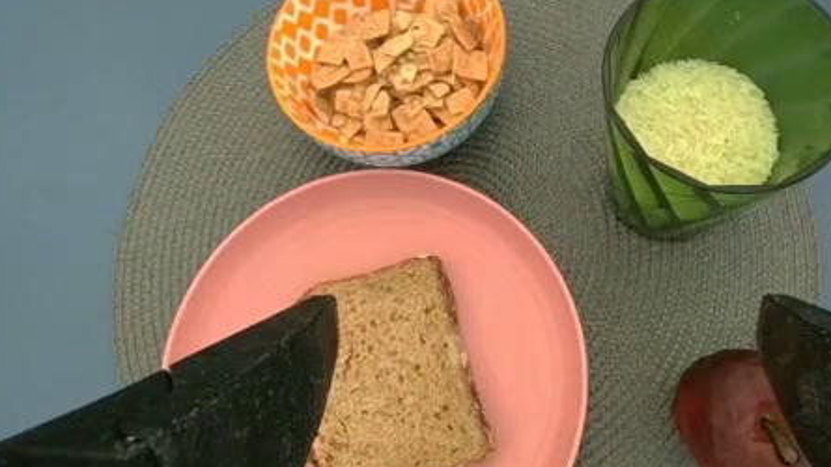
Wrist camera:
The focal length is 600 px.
Prompt: how far do the fingers have to go forward to get to the green cup at (729, 17)
Measure in mm. Number only.
Response: 160

Prompt: How far does the TCP still need to travel forward to reach the level of the toast slice at (404, 432) (mm)? Number only.
Response: 128

Prompt: Still short of the fruit at (736, 436) after the jaws advance 54 mm straight ahead? True or false?
Response: true

Prompt: Before grasping the fruit at (736, 436), what lateral and vertical alignment move is needed (mm)? Number only. Positive means right and down.
Response: [+80, +95]

Prompt: The green cup at (729, 17): does the gripper go up or down in its camera picture to point straight at it?
Response: up

Prompt: Which way and how far, horizontally and vertically, to line the fingers up with the toast slice at (404, 432) (mm)? Number only. Positive means right and down.
Response: [-49, +135]

Prompt: Is the pink plate at (363, 219) positioned less than 90 mm from the arm's fingertips? True or false?
Response: false

